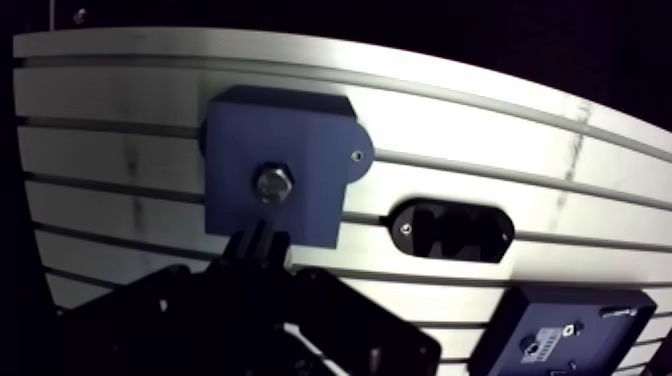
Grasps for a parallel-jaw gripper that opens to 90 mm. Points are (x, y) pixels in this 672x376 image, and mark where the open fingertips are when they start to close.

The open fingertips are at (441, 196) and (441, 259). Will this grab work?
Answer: Yes

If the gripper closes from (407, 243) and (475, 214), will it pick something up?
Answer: No

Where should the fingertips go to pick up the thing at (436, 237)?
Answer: [[462, 182], [464, 271]]

